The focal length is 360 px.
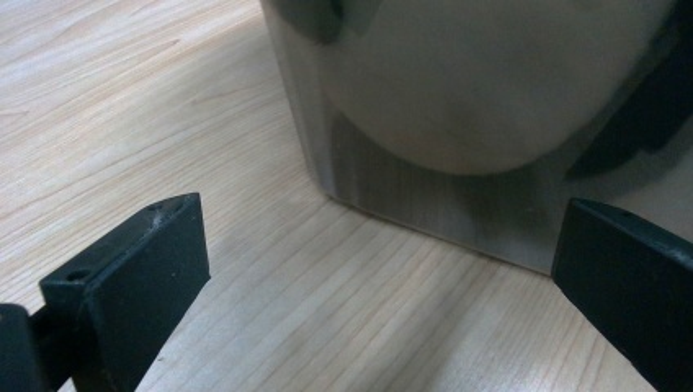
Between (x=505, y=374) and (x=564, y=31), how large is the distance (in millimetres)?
111

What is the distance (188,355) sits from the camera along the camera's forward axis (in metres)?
0.13

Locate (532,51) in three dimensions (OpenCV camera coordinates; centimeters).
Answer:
(3.9, -3.0, 7.4)

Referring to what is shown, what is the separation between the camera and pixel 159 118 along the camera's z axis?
0.615 ft

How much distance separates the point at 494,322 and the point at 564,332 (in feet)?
0.09

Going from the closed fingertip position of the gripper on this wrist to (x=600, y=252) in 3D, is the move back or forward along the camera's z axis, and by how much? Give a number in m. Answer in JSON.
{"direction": "back", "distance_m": 0.037}

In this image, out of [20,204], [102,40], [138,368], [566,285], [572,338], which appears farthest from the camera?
[102,40]

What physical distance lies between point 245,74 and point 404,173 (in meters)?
0.13

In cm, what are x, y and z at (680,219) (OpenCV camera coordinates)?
(7.8, 0.6, 8.2)

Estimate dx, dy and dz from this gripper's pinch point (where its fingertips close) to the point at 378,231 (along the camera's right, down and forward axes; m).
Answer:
(0.004, 0.009, 0.042)

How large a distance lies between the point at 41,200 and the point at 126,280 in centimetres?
14.0

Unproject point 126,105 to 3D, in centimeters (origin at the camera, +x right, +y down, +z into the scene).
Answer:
(-11.9, -4.9, 19.2)

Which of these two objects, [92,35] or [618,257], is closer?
[618,257]

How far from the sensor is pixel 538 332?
132 mm

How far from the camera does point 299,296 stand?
139 mm

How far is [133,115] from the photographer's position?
0.617 feet

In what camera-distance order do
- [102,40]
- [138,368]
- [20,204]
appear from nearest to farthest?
[138,368] < [20,204] < [102,40]

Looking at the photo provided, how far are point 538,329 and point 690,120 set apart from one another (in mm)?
92

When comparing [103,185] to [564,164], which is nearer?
[564,164]

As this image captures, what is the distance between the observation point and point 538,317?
0.14 metres

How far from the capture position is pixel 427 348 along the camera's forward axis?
12.9cm

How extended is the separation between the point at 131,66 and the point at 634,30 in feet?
0.78

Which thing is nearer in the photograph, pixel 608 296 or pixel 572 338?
pixel 608 296

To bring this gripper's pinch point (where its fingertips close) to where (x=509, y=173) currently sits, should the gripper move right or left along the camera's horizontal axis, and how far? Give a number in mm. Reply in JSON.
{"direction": "right", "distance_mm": 34}

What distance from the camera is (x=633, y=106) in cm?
8.3

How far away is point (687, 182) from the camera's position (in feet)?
0.25

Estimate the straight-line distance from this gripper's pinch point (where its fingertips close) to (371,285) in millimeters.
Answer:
41
